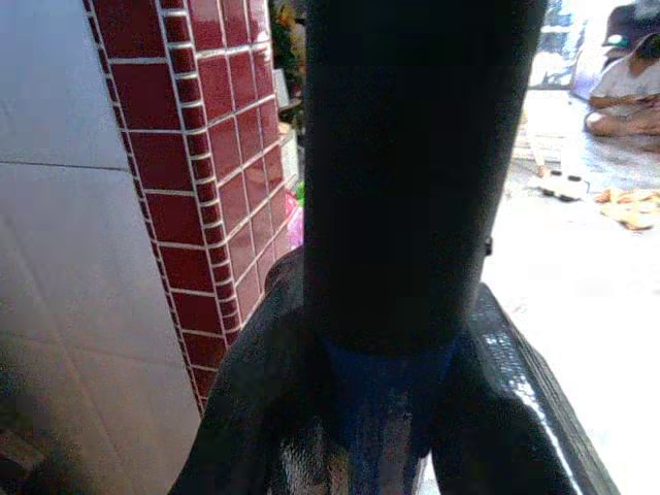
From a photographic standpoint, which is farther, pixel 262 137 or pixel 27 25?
pixel 262 137

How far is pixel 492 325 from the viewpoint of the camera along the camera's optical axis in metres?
0.063

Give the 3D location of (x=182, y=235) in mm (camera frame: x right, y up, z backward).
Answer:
(-122, 5, -351)

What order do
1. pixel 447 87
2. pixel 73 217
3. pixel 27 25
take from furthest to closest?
pixel 73 217 > pixel 27 25 > pixel 447 87

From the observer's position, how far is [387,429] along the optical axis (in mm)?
64

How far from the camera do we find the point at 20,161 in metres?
0.377

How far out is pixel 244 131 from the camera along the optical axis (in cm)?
37.0

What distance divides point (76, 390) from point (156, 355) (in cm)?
19.0

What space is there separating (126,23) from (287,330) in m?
0.288

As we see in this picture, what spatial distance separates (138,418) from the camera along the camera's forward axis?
54.3 centimetres

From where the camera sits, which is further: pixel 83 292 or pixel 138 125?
pixel 83 292

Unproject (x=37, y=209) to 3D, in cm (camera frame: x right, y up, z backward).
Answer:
(-27.9, 3.1, -40.3)

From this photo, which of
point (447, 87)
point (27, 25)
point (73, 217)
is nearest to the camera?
point (447, 87)

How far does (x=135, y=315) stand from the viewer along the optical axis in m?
0.434

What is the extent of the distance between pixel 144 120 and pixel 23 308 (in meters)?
0.340

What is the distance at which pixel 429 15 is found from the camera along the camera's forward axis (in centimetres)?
5.7

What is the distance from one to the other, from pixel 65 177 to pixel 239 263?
0.554ft

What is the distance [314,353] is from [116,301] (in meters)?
0.435

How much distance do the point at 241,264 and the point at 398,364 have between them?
34.3 centimetres

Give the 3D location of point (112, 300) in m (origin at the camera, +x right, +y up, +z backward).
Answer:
(-0.224, -0.061, -0.435)

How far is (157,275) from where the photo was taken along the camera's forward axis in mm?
393

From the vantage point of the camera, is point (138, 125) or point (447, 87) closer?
point (447, 87)

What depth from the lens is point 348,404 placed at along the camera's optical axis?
0.208 ft
